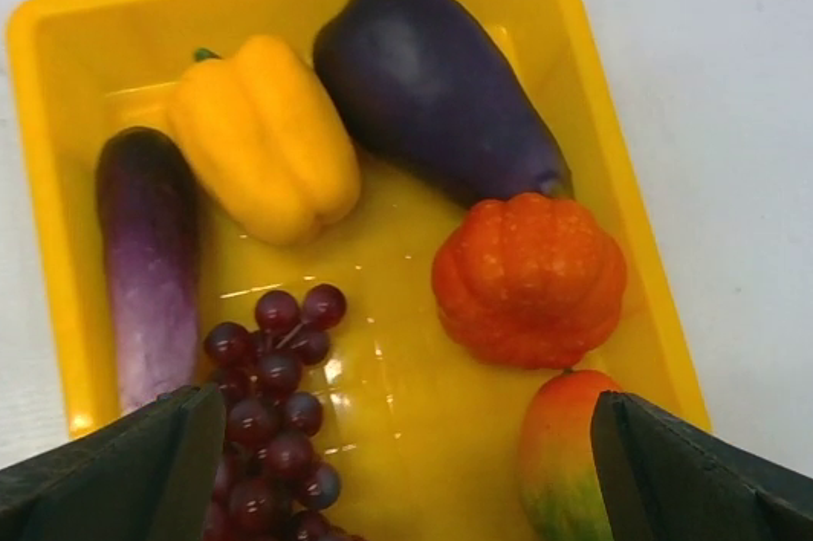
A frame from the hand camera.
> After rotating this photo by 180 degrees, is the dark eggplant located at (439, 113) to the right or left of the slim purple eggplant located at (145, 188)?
left
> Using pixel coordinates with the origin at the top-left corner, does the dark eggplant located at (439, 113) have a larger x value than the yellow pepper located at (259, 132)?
yes
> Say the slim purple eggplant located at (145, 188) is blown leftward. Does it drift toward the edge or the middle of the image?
the edge
